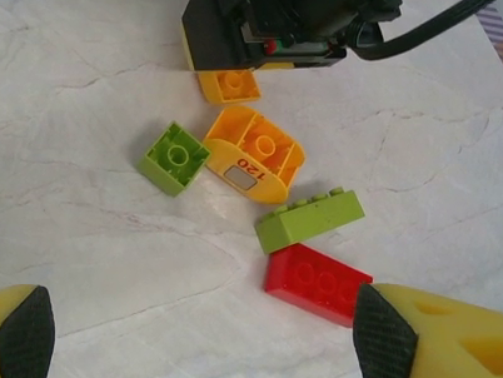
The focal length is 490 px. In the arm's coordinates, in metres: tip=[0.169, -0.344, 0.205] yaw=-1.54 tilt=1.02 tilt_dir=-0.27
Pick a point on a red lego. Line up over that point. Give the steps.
Red lego: pixel (317, 284)
Going straight down, the gripper lands at: (40, 359)
Offset right in the image ≈ 0.152 m
Offset up in the image ≈ 0.042 m
Image right, in the arm's axes = (cos(yaw), sin(yaw)) = (cos(-1.54), sin(-1.54)) = (0.031, -1.000)
Image up, in the arm's axes = (-sin(yaw), cos(yaw)) = (1.000, 0.031)
Move = offset right × image right + offset up × image up = 0.152 × (0.031, -1.000) + 0.042 × (1.000, 0.031) = (0.047, -0.151) m
Goal = tip + move = (0.169, -0.344) + (0.047, -0.151) = (0.216, -0.495) m
Length of the move = √(0.047² + (-0.151)²) = 0.158 m
Already lined up (within 0.02 m)? 0.158 ≥ 0.02, so no
